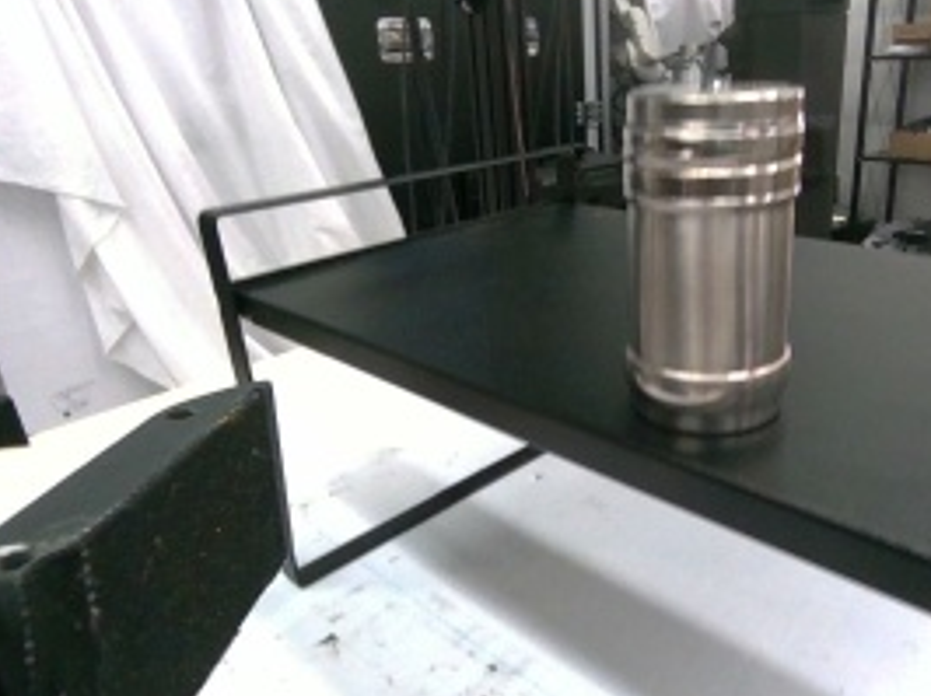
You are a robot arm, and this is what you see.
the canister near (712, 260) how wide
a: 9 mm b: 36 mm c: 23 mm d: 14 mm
b
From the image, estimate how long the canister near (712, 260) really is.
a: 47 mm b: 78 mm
b
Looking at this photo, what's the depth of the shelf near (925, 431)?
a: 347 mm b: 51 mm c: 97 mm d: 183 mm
d
